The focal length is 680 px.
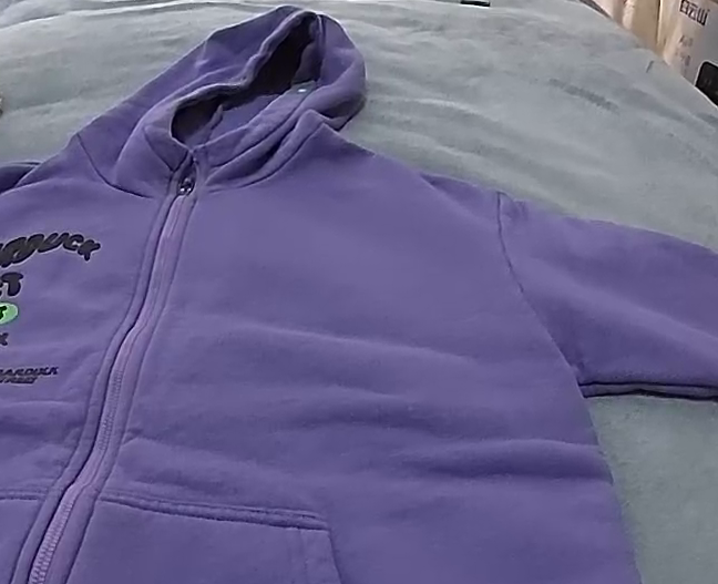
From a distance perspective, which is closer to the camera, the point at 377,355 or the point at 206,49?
the point at 377,355

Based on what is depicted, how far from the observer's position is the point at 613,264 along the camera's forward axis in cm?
45.1

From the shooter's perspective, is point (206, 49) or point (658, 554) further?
point (206, 49)

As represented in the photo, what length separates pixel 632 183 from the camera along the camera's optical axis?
55.5 cm

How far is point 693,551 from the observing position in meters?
0.276

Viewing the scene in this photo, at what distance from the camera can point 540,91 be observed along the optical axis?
69.3 cm

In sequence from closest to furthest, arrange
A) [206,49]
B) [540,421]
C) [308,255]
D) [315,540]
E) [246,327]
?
[315,540] < [540,421] < [246,327] < [308,255] < [206,49]

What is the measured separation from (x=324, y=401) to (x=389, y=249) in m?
0.142

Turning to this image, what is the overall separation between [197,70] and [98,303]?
1.113ft

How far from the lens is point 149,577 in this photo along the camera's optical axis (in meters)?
0.247

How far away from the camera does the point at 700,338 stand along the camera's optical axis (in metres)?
0.390

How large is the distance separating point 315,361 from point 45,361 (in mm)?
153

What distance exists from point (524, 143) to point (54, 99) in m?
0.477

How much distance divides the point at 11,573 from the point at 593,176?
0.520m

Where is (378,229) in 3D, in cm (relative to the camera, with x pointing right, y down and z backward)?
(1.3, -4.3, -46.4)

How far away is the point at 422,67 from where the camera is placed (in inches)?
28.41

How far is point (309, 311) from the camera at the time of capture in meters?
0.395

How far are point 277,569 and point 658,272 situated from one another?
0.339m

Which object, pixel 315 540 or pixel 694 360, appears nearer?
pixel 315 540

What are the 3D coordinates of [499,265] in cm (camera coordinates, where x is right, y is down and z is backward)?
(9.0, -1.9, -43.2)

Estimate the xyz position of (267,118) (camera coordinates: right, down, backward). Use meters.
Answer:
(-0.073, -0.146, -0.546)

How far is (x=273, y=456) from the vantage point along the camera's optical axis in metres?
0.308

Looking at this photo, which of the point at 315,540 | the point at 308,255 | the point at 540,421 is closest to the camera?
the point at 315,540
